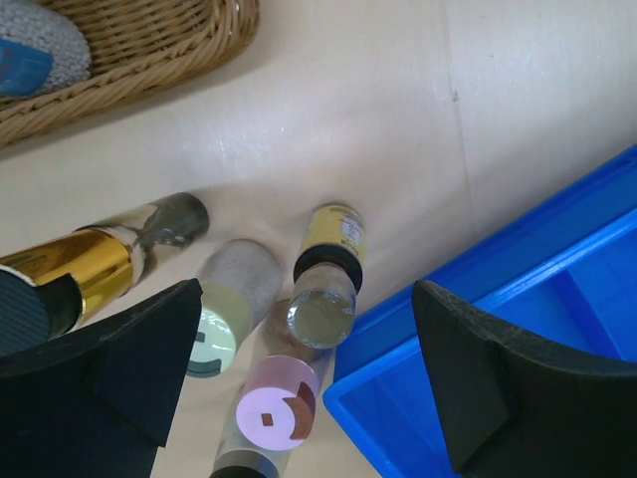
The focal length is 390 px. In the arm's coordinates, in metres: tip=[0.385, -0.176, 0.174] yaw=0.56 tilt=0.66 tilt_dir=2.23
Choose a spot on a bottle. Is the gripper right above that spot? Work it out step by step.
Bottle: at (328, 269)
Going straight down, the gripper lands at: (311, 270)
Gap right in the picture ≈ 0.008 m
Gap up in the picture ≈ -0.001 m
Picture right, in the arm's axes = (cos(yaw), sin(yaw)) = (cos(0.56), sin(0.56)) = (0.847, 0.531)
Picture up, in the arm's axes = (-sin(yaw), cos(yaw)) = (-0.531, 0.847)
Move = gap right · picture right + gap up · picture up = 0.008 · (0.847, 0.531) + (-0.001) · (-0.531, 0.847) = (0.007, 0.003) m
Target = tip + move = (0.385, -0.176) + (0.007, 0.003) = (0.392, -0.173) m
Length of the move = √(0.007² + 0.003²) = 0.008 m
Lined up (within 0.02 m)? 0.008 < 0.02, so yes
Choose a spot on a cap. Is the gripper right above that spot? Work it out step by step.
Cap: at (277, 403)
Going straight down, the gripper lands at: (311, 270)
Gap right in the picture ≈ -0.025 m
Gap up in the picture ≈ -0.093 m
Picture right, in the arm's axes = (cos(yaw), sin(yaw)) = (cos(0.56), sin(0.56)) = (0.847, 0.531)
Picture up, in the arm's axes = (-sin(yaw), cos(yaw)) = (-0.531, 0.847)
Move = gap right · picture right + gap up · picture up = -0.025 · (0.847, 0.531) + (-0.093) · (-0.531, 0.847) = (0.028, -0.092) m
Target = tip + move = (0.385, -0.176) + (0.028, -0.092) = (0.413, -0.268) m
Length of the move = √(0.028² + (-0.092)²) = 0.096 m
Lined up (within 0.02 m)? 0.096 ≥ 0.02, so no
